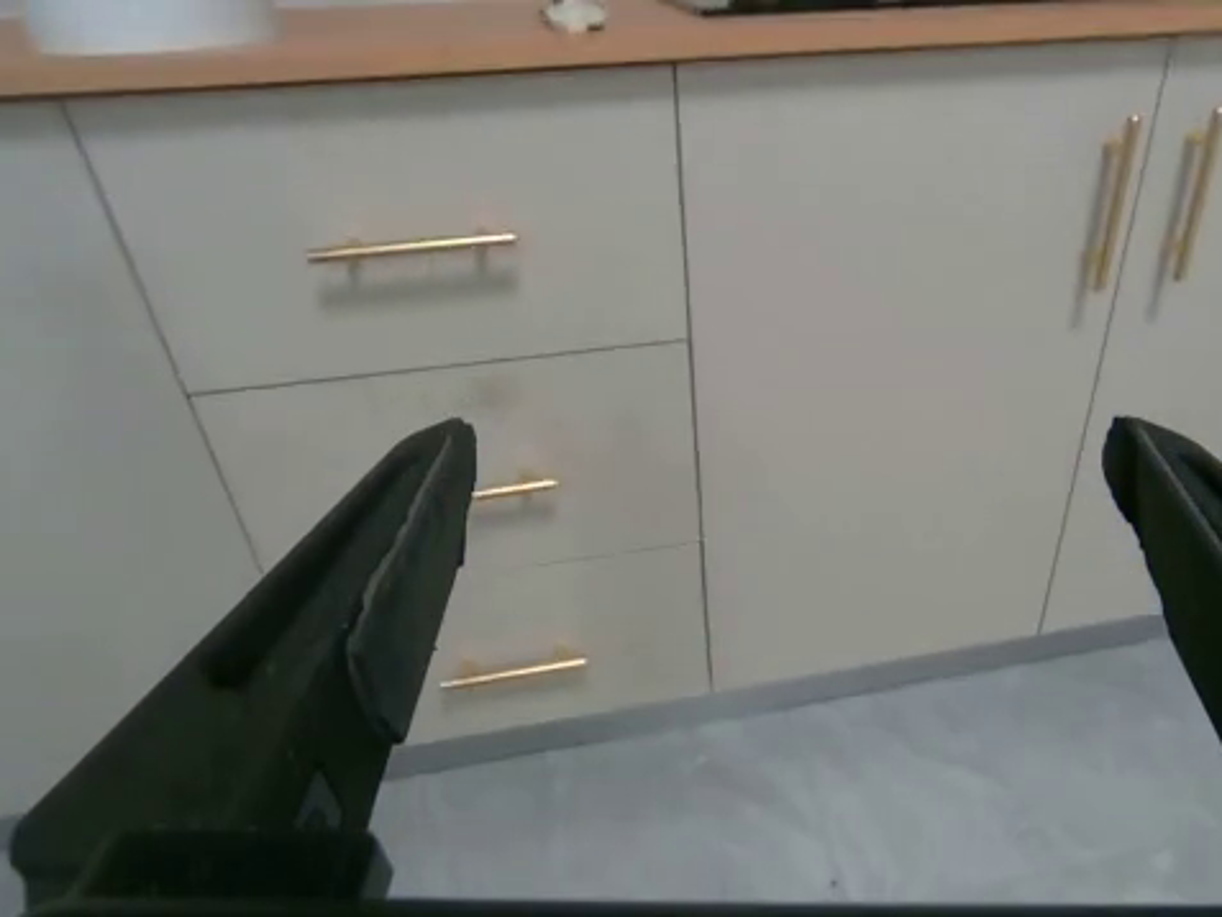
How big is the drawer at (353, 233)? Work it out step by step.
True span ≈ 41.0 cm
Opposite edges: (129, 246), (677, 215)
Apparent span = √((677 − 129)² + (246 − 215)²) = 549 px
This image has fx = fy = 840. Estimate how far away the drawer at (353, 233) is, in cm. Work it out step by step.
Depth = focal length × true span ÷ apparent span = 840 × 41.0 ÷ 549 = 62.7 cm
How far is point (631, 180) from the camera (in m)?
0.683
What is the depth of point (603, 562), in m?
0.898
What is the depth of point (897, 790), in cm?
98.1
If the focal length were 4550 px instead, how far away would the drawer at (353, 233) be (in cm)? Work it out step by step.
Depth = focal length × true span ÷ apparent span = 4550 × 41.0 ÷ 549 = 339.8 cm
